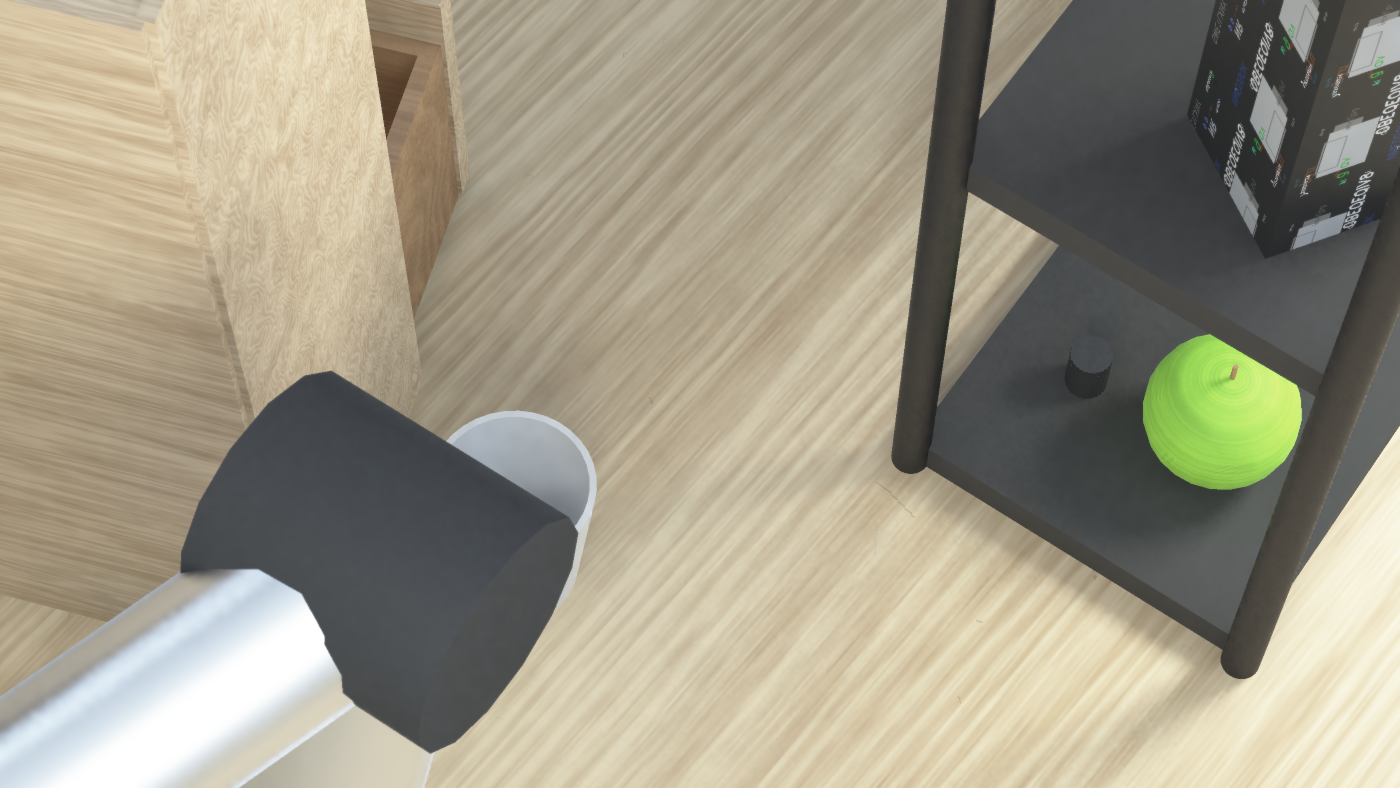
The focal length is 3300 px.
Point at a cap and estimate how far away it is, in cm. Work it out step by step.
Position in the image: (1088, 367)
Edges: (1081, 397), (1096, 336)
Size in the image = √((1096 - 1081)² + (397 - 336)²) = 63 px
Physical size ≈ 2.9 cm
Depth = focal length · physical size / size in the image = 3300 · 2.9 / 63 = 151.9 cm
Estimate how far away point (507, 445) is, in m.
1.441
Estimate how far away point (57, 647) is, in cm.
146.5
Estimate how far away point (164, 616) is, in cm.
103.6
